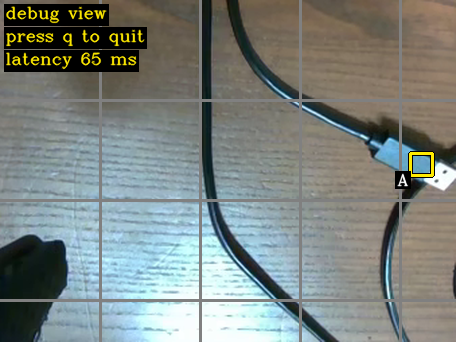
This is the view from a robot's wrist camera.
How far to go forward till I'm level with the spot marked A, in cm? Around 9.5 centimeters to go.
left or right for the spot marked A Easy: right.
